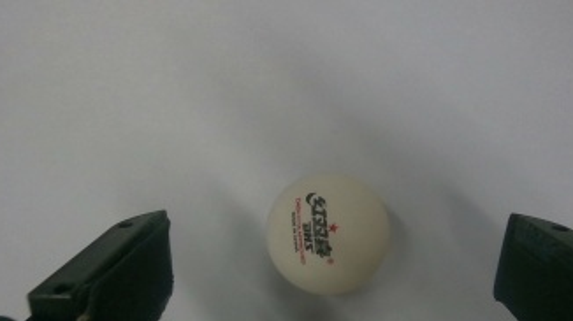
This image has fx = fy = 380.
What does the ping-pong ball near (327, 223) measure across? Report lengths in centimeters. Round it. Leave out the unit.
4
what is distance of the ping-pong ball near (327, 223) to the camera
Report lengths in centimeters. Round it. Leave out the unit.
11
